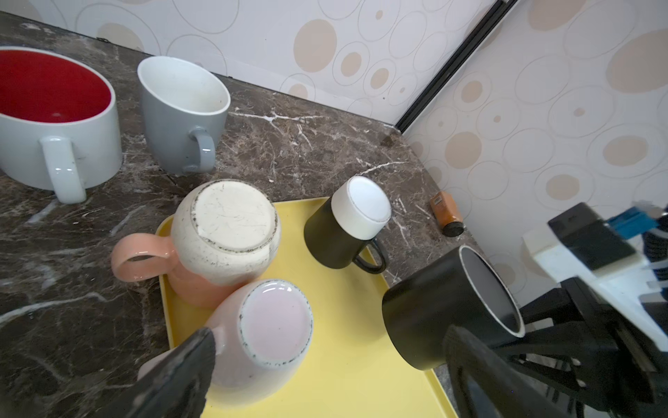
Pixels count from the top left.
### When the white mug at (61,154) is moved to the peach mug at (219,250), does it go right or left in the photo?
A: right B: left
A

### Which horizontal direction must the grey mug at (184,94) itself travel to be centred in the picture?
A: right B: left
A

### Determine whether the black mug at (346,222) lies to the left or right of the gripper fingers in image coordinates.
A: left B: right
B

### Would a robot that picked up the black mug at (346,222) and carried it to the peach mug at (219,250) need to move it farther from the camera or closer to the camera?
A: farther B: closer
B

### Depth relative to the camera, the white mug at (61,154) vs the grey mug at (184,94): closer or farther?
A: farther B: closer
B

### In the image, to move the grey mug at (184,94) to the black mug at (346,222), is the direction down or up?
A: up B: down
B

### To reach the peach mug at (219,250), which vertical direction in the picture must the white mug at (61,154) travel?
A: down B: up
A

